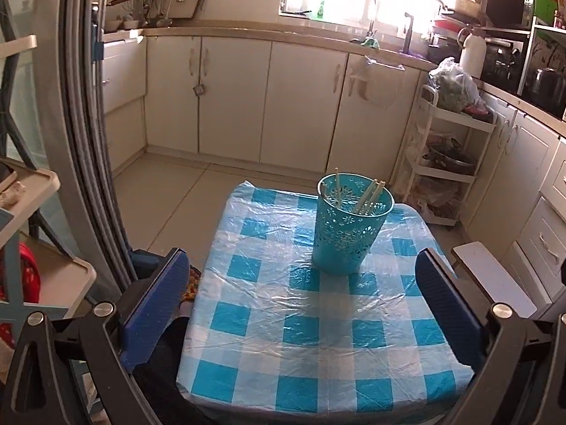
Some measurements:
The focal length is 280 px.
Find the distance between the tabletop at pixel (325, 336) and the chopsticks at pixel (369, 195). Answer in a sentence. Going straight from the tabletop to the chopsticks covers 10.3in.
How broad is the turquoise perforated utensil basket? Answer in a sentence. The turquoise perforated utensil basket is roughly 4.5in across.
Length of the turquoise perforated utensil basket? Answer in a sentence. Lengthwise, the turquoise perforated utensil basket comes in at around 7.5in.
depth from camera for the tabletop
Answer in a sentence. The camera is separated from the tabletop by 15.1in.
